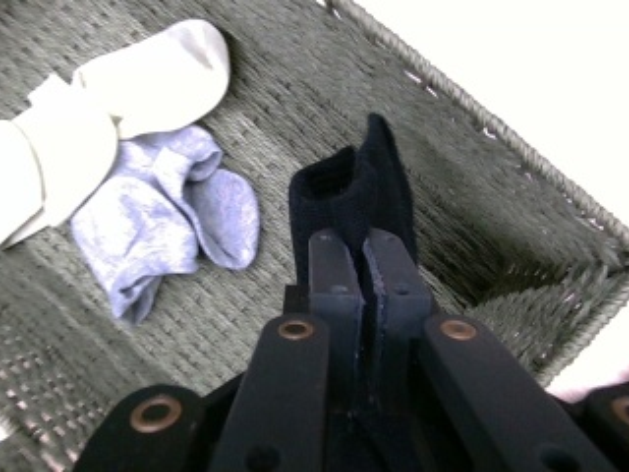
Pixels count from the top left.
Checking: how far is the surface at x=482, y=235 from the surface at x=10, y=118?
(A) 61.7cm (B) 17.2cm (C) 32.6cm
(C) 32.6cm
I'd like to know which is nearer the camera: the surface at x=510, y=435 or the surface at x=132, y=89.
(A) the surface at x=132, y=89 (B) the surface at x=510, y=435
(B) the surface at x=510, y=435
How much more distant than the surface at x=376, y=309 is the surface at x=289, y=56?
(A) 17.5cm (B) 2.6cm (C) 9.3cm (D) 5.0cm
(A) 17.5cm
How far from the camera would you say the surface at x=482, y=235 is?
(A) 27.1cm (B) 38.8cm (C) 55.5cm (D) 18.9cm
(A) 27.1cm
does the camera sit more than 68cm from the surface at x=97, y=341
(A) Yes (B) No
(B) No
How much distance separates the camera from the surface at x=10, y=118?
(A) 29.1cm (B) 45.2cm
(A) 29.1cm
